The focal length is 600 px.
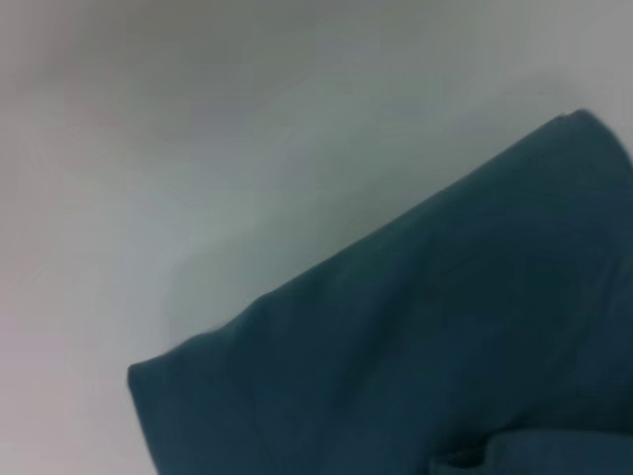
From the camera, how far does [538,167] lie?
0.236m

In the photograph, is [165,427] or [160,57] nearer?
[165,427]

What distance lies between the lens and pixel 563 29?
0.897ft

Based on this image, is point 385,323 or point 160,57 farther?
point 160,57

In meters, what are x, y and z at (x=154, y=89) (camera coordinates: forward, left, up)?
(0.270, 0.075, 0.067)

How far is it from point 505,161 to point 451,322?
6.8 centimetres

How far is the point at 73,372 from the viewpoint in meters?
0.256

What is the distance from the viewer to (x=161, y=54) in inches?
10.70

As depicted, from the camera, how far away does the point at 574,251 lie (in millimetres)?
231

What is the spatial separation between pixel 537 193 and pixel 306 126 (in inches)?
4.03

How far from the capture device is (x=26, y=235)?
0.262 metres

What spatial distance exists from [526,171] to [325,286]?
0.297 feet

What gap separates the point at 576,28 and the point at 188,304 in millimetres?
212

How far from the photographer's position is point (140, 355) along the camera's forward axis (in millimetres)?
256

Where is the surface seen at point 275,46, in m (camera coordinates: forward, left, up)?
(0.272, 0.021, 0.087)

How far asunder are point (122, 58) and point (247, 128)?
6.5 centimetres

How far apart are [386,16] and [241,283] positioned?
0.137m

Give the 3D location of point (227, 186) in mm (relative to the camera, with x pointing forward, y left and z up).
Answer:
(265, 42, 23)

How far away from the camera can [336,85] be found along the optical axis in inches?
10.63

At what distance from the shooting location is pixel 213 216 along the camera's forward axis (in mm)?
263
